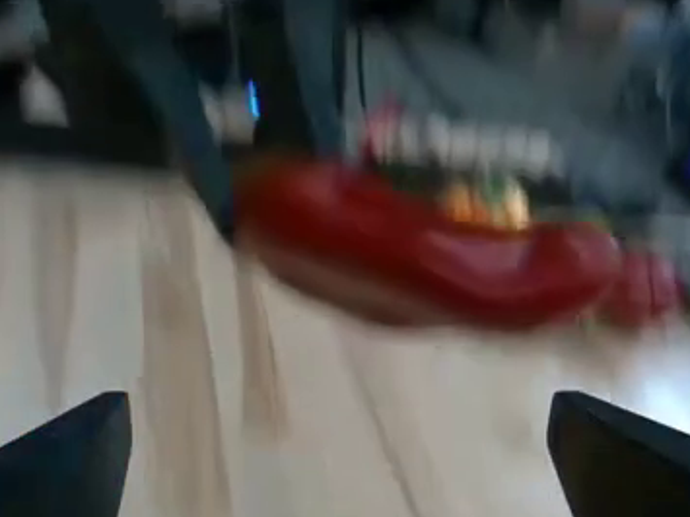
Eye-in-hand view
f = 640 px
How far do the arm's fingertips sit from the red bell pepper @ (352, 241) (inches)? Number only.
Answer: 1.5
